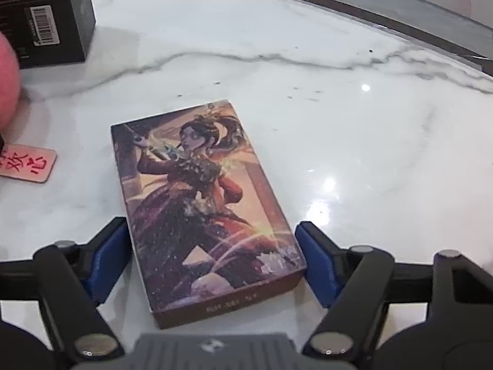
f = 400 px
(1) A puck slides from the pink tag near x=21, y=163 horizontally toward the right border of the image. Will it go over the image's central vertical line?
Solution: Yes
(2) Which way should the gripper drift, left or right, to steer clear of the pink tag near x=21, y=163?
Solution: Right
